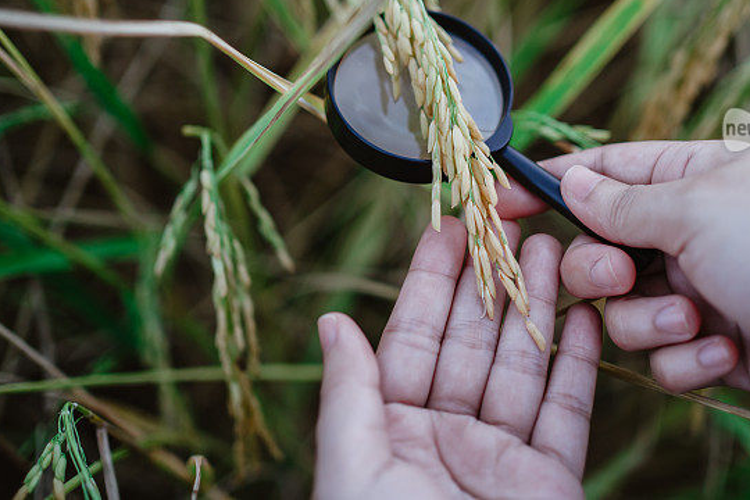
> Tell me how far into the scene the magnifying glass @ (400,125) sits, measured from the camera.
32.5 centimetres
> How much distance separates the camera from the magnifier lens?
32.7 centimetres
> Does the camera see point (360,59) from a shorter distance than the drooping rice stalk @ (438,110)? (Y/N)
N
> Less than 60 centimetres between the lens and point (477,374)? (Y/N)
Y
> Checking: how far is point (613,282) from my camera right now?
32.2 centimetres
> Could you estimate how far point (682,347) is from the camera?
32.4 centimetres
